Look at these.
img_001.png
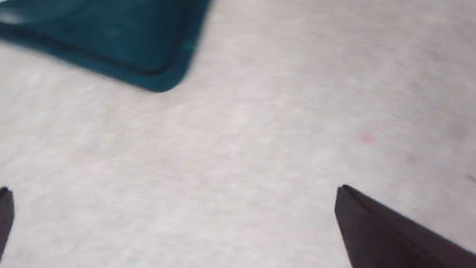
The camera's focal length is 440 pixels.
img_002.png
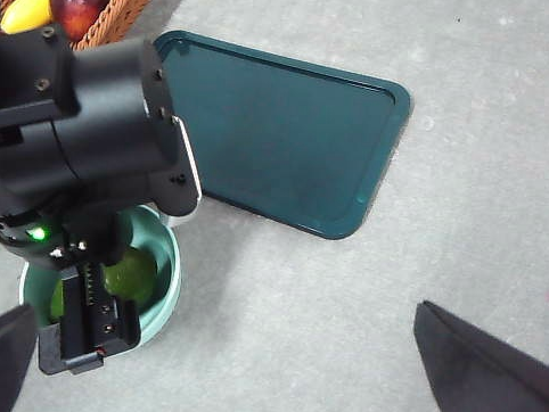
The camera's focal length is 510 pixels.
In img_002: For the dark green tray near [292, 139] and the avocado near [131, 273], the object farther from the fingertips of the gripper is the dark green tray.
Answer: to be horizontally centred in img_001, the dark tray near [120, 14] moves right.
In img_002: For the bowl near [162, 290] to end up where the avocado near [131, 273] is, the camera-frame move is 1 in left, 1 in up and 1 in back.
